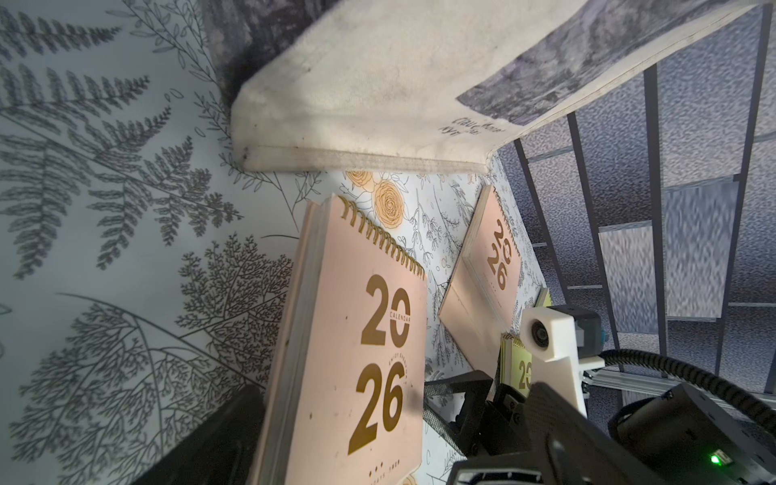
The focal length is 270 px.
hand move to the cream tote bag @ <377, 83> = left: 0.7 centimetres; up: 9.2 centimetres; forward: 8.3 centimetres
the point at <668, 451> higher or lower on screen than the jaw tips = lower
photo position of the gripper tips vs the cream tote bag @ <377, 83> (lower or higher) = lower
